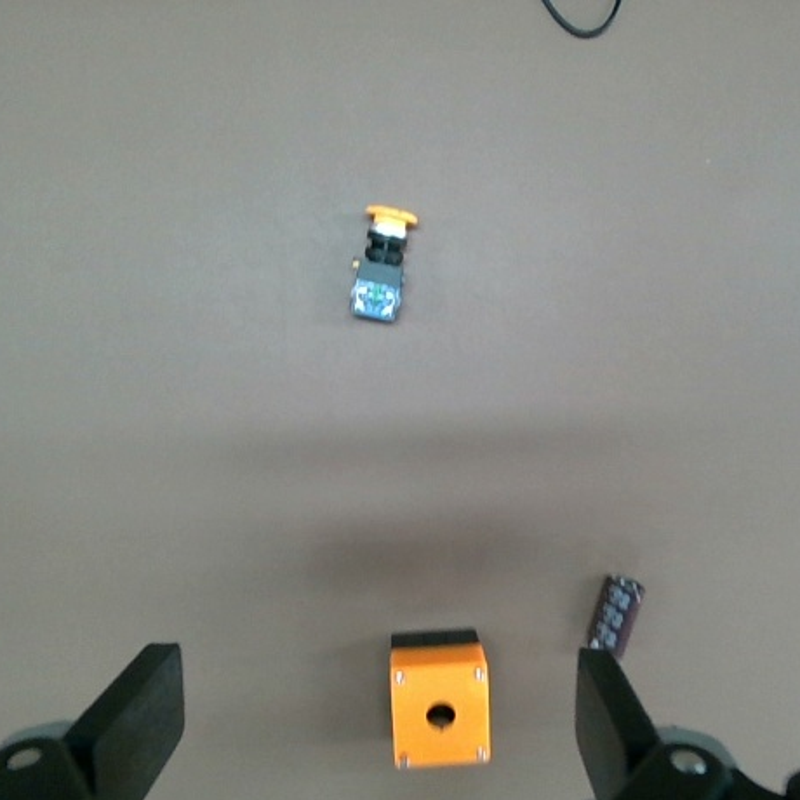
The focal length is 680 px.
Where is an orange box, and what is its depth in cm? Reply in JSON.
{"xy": [439, 668], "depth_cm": 49.8}
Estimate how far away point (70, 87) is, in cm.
48.7
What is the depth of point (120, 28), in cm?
48.4
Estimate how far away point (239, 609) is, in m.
0.544
